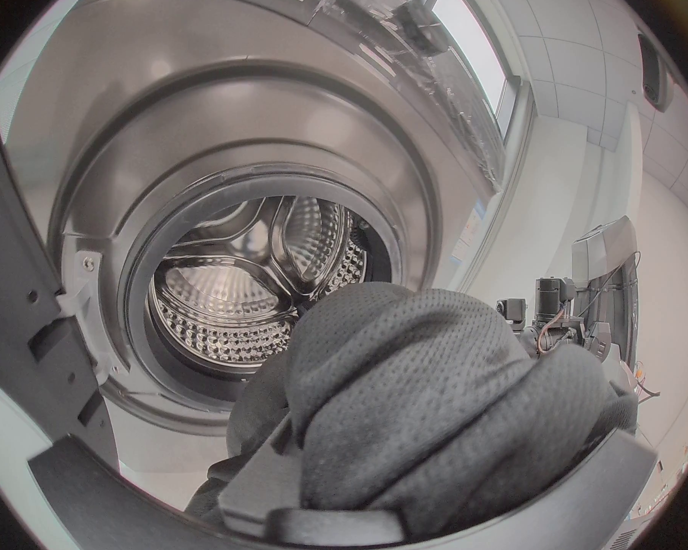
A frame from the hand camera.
(1) depth of the surface at (457,234)
[inches] Digits only.
Solution: 11.2
(2) Can you tell how far the surface at (183,401) is from the camera? [inches] Digits only.
Solution: 6.5
(3) is the surface at (318,109) behind the surface at (246,214) depth-wise
(yes/no)
Solution: No
(4) Tell me the distance from the viewpoint to the surface at (334,115). [inches] Digits only.
Solution: 5.0
(5) How long would a straight line from the surface at (183,401) to the surface at (334,115) be? [inches] Digits only.
Solution: 13.1
(6) What depth would a depth sensor at the camera report for the surface at (326,208)? [inches] Digits only.
Solution: 19.4
